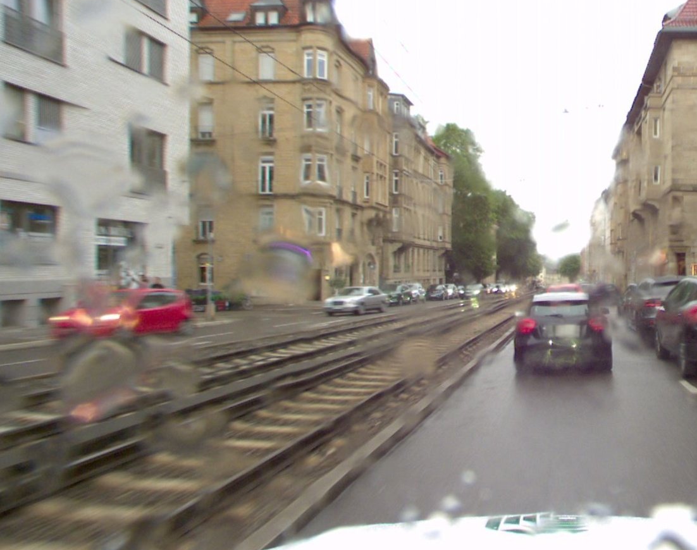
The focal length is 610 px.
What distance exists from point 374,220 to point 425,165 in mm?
21895

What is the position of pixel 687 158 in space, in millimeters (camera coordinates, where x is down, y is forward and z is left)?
(-7335, 34605, -21094)

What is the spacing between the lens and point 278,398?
9.13 meters

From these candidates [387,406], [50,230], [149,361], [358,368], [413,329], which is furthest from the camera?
[50,230]

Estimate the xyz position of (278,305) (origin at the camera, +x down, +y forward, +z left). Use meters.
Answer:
(2.00, 43.18, 4.01)

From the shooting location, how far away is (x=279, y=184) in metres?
44.1

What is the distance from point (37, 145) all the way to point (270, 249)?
22513mm

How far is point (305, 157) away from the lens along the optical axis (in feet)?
142

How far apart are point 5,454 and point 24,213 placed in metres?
16.9

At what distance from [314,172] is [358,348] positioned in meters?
29.0

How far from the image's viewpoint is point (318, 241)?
42849mm

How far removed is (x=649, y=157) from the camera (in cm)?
3970

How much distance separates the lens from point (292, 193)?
143ft

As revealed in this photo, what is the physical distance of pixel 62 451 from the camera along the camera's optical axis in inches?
263

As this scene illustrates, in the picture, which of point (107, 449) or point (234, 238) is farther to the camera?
point (234, 238)

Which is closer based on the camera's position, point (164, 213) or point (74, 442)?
point (74, 442)

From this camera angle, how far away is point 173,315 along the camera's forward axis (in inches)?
760

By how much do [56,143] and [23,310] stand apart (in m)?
5.38

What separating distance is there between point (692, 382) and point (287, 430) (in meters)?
5.84

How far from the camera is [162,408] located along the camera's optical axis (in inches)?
326

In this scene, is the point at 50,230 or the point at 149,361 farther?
the point at 50,230

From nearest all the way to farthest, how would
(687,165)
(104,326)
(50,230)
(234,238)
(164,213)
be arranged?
(104,326)
(50,230)
(164,213)
(687,165)
(234,238)

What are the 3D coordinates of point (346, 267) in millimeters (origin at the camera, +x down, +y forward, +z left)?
(-567, 48778, -357)
